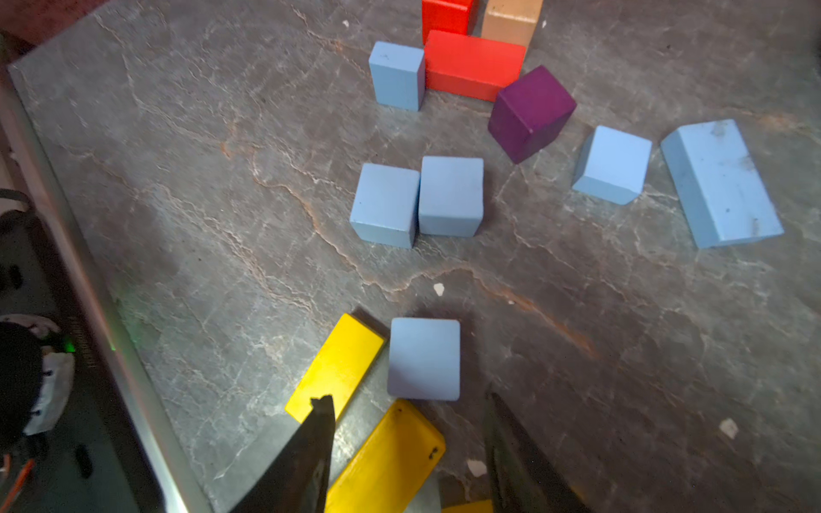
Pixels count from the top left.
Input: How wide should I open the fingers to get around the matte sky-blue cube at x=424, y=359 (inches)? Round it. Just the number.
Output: 1
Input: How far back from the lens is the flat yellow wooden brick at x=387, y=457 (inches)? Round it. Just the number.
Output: 5
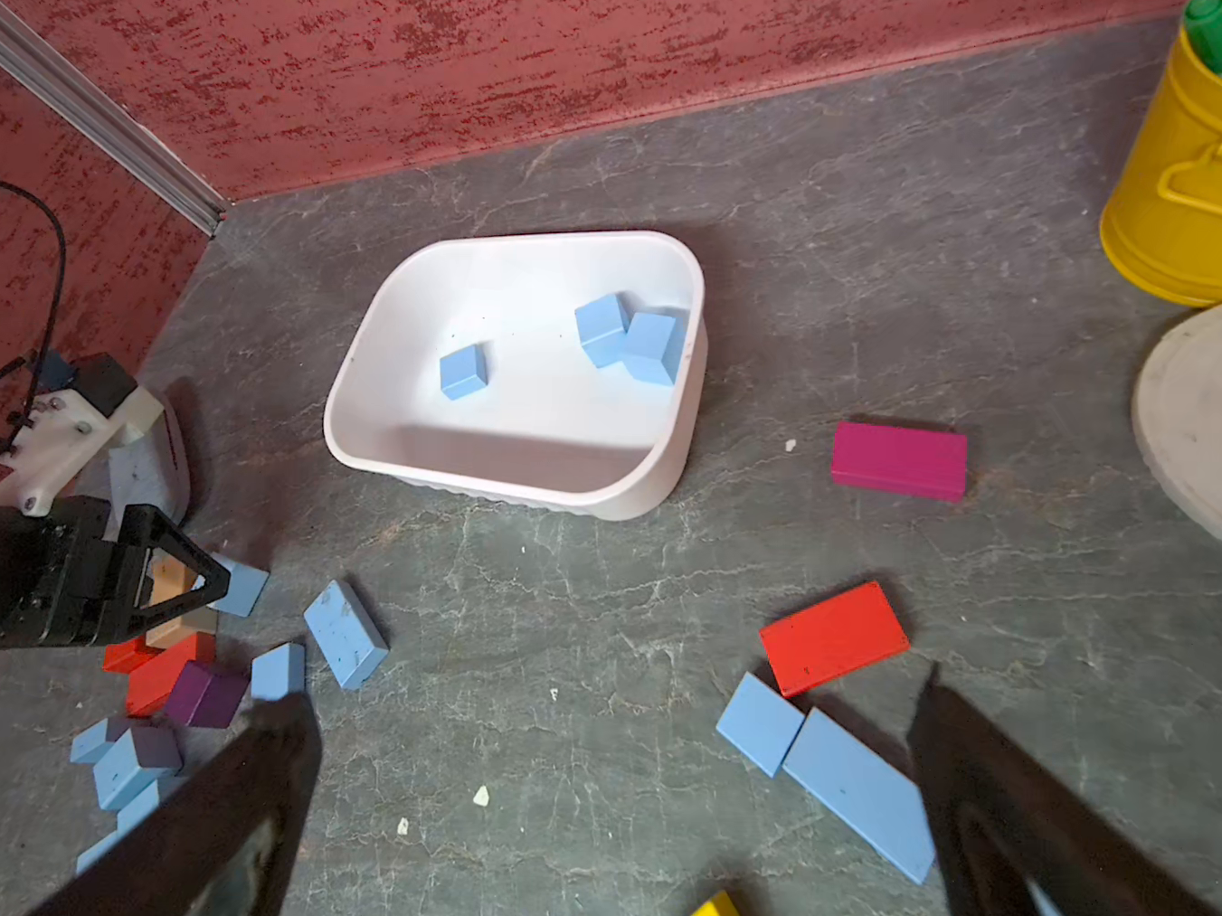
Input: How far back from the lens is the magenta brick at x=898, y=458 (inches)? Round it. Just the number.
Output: 12
